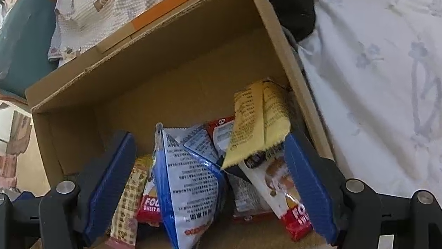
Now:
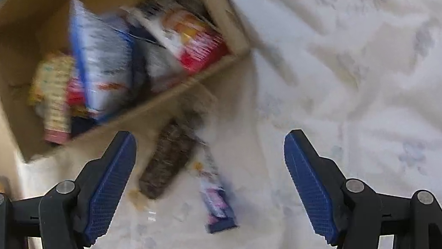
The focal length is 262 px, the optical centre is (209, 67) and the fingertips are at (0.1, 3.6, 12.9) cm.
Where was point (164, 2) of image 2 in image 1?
[271, 150]
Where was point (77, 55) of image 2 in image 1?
[163, 196]
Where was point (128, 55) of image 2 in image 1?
[216, 192]
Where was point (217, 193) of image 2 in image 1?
out of view
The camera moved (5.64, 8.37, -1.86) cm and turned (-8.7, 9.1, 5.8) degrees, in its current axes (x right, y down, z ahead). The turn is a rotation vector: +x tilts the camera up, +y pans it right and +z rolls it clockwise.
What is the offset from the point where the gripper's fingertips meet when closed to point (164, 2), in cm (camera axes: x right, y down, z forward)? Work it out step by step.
In image 1: (271, 150)
Lens distortion: small
Corrected for the turn = (271, 150) rotated by (8.7, -9.1, -5.8) degrees = (233, 102)
Shift in y = 102 - 2 = 100 px
Pixels from centre = 102 - 67 = 35 px
Depth = (focal length × move down - pixels from centre × move ahead) / shift = (262 × 8.37 - 35 × (-1.86)) / 100 = (2192.94 - (-65.1)) / 100 = 2258.04 / 100 = 22.6 cm
Right of the camera ≈ -4.0 cm
Down from the camera ≈ -5.7 cm
From the fingertips = (right, down, depth) - fingertips = (-4.0, -5.7, 22.6) - (0.1, 3.6, 12.9) = (-4.1, -9.3, 9.7) cm
Would the fingertips close on that exact spot? no
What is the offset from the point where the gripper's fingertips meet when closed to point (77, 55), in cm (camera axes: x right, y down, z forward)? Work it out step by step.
In image 1: (163, 196)
Lens distortion: too large to triangulate
Depth by eye ≈ 20.6 cm
Right of the camera ≈ -11.4 cm
Down from the camera ≈ -1.0 cm
From the fingertips = (right, down, depth) - fingertips = (-11.4, -1.0, 20.6) - (0.1, 3.6, 12.9) = (-11.5, -4.6, 7.7) cm
Would the fingertips close on that exact spot? no
